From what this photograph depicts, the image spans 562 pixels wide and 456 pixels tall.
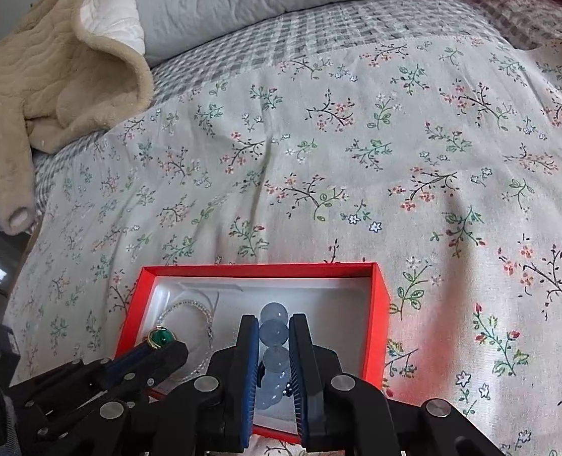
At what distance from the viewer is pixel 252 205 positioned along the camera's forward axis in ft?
0.96

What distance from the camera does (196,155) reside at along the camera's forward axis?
0.39 meters

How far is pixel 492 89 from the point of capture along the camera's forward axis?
25.1cm

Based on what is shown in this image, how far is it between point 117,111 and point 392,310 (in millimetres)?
499

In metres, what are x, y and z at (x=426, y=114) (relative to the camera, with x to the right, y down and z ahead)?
(0.150, -0.120, 0.282)

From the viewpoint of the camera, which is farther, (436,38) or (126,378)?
(436,38)

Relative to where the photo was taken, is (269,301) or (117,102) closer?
(269,301)

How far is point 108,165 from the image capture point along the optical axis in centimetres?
47.0

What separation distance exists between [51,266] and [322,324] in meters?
0.46

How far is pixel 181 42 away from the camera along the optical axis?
57.9cm

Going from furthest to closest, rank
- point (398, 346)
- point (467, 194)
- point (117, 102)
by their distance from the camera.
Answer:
point (117, 102) → point (467, 194) → point (398, 346)

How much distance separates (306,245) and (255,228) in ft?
0.17

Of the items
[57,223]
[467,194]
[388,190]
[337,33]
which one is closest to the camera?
[467,194]

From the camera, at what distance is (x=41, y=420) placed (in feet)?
0.35

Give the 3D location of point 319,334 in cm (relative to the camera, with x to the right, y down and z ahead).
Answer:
(2.1, 5.7, 15.9)

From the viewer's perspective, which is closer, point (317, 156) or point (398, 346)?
point (398, 346)

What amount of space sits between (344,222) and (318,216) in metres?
0.02

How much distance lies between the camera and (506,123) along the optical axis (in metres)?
0.24

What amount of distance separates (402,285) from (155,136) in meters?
0.39

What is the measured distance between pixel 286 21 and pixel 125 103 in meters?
0.34

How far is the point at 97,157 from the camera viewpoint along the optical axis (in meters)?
0.48

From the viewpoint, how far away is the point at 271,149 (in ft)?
1.09

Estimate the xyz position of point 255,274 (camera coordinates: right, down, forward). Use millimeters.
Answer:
(-16, 29, 191)
